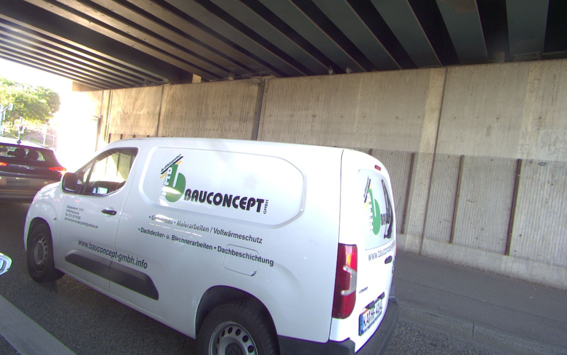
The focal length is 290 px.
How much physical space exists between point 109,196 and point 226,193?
140 centimetres

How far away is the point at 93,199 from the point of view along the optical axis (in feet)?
9.72

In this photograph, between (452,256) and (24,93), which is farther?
(24,93)

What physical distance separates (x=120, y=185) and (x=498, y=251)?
7.29m

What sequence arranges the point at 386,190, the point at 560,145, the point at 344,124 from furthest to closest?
the point at 344,124
the point at 560,145
the point at 386,190

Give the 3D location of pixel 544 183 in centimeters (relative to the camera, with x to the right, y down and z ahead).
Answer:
(537, -3, 602)

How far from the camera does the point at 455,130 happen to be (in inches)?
271

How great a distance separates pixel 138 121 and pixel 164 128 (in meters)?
2.00

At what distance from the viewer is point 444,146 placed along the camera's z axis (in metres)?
7.01

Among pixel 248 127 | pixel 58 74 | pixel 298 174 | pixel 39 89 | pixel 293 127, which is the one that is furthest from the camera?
pixel 39 89

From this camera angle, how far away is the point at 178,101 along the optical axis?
1215 cm

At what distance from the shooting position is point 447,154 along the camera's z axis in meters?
6.93

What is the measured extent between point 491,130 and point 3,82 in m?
86.3

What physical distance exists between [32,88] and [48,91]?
10.3 feet

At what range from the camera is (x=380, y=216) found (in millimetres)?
2146

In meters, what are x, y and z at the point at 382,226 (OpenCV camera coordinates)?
(0.74, 0.30, 2.21)

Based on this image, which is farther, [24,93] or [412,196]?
[24,93]

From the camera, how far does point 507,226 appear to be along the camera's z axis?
248 inches

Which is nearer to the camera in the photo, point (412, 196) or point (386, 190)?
point (386, 190)

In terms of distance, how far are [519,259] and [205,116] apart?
10.3 meters

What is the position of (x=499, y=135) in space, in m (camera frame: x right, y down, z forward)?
(4.75, -1.05, 6.46)

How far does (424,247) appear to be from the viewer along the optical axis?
718cm

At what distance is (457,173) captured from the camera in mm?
6830
